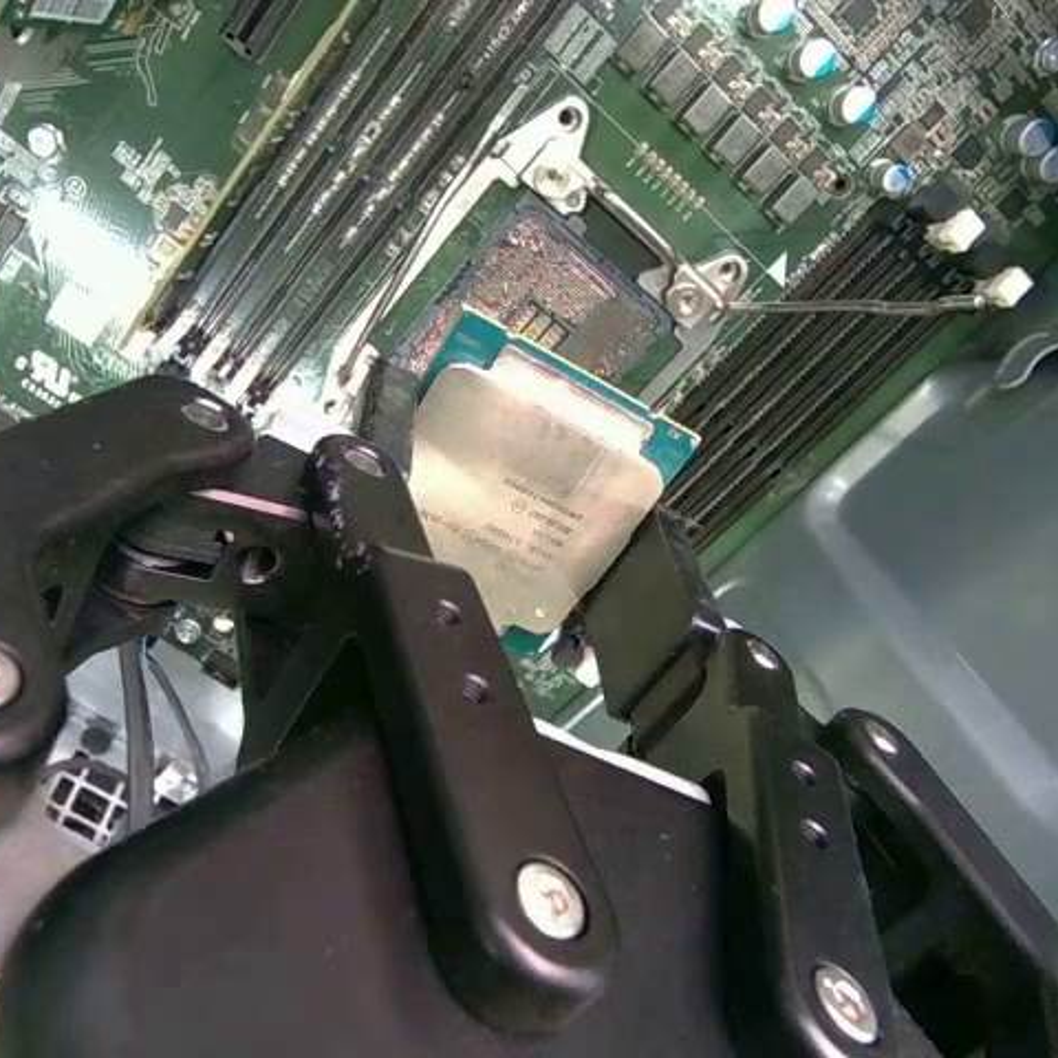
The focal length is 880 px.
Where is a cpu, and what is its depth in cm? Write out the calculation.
Pixel: (532, 490)
Edge pixels: (415, 417), (618, 550)
Span in pixels = √((618 - 415)² + (550 - 417)²) = 243 px
Physical span ≈ 4.0 cm
Distance from the camera = focal length × physical span / span in pixels = 880 × 4.0 / 243 = 14.5 cm
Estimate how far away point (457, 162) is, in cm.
21.1
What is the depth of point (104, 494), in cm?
8.6
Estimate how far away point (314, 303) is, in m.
0.225
